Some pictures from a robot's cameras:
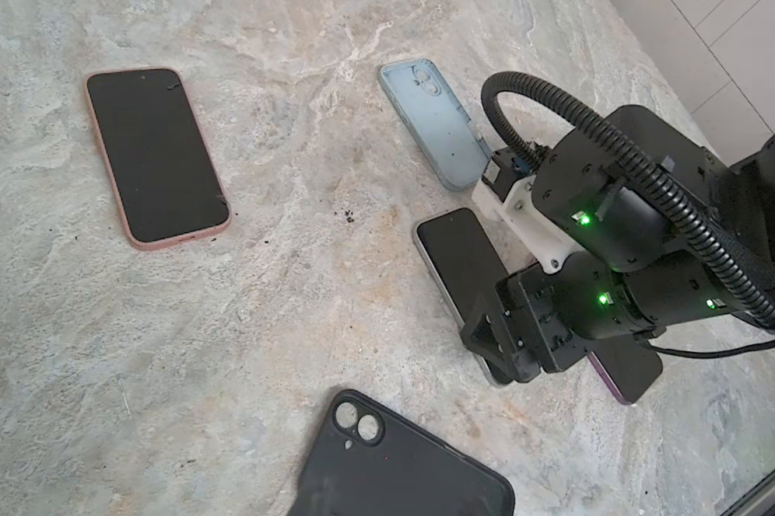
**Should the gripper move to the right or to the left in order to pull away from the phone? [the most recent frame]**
Right

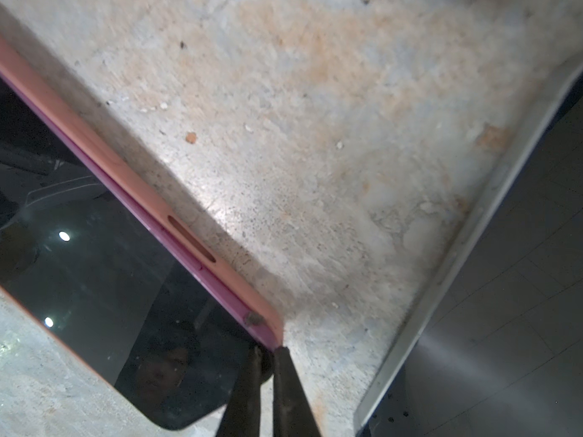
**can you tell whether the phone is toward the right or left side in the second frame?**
Left

